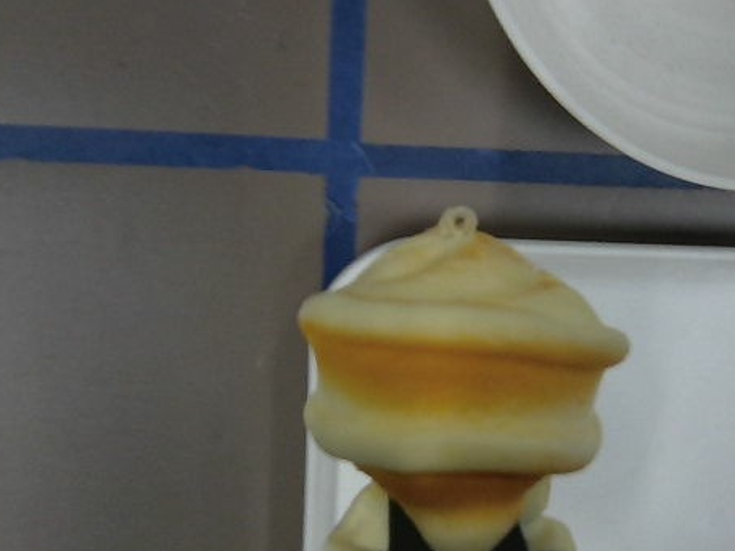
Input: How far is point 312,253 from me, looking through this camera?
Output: Roughly 22.7 cm.
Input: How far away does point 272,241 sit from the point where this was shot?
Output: The camera is 22.5 cm from point 272,241.
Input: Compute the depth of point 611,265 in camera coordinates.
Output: Close to 23.6 cm.
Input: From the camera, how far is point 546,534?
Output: About 13.5 cm from the camera.
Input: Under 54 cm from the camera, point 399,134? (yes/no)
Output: yes
